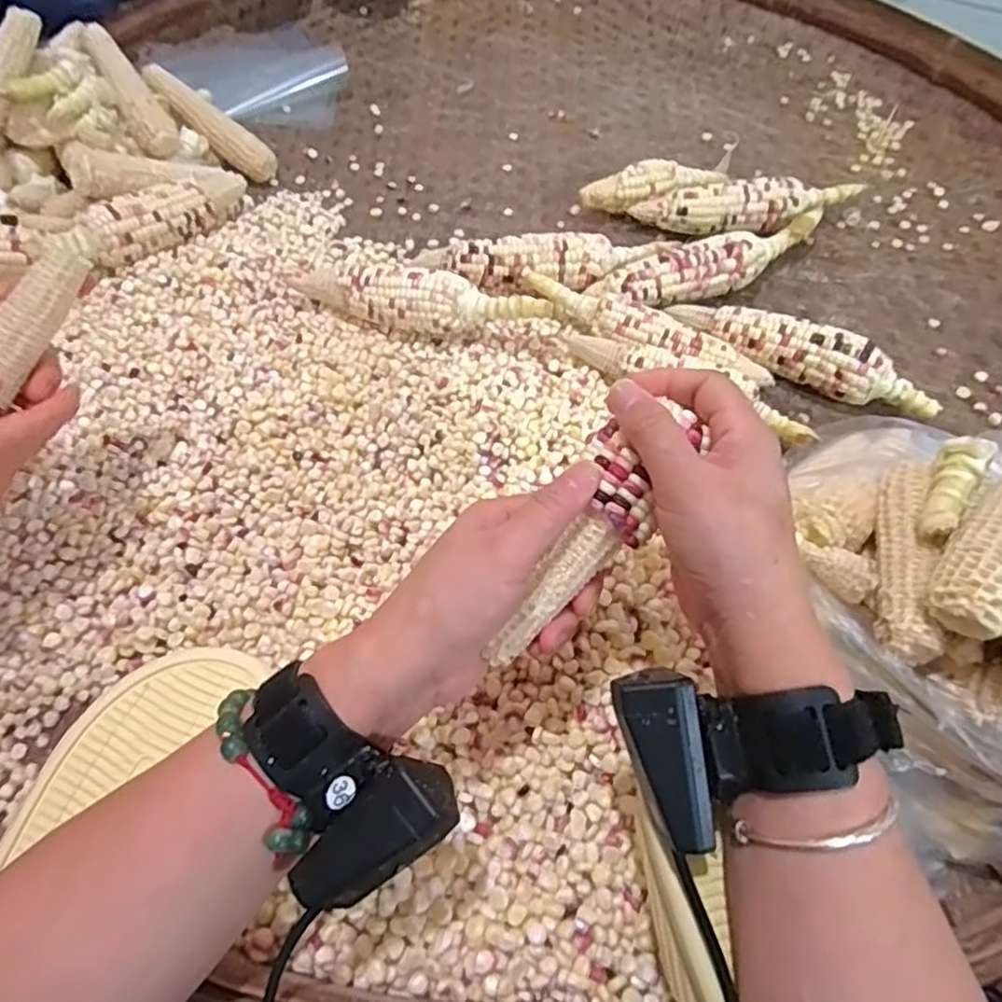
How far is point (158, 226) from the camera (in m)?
0.619
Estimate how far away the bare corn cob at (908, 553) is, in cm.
35.4
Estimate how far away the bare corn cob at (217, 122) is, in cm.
72.3
